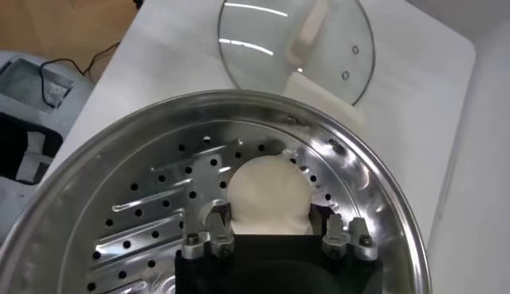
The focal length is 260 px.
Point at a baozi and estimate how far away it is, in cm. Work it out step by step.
Pixel: (268, 194)
Opposite edges: (226, 193), (311, 195)
Span in the image = √((311 - 226)² + (195 - 193)²) = 85 px
Real span ≈ 7.8 cm
Distance = focal length × real span / span in the image = 260 × 7.8 / 85 = 23.9 cm
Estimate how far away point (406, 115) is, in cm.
47.5
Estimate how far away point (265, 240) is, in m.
0.157
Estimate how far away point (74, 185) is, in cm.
21.7
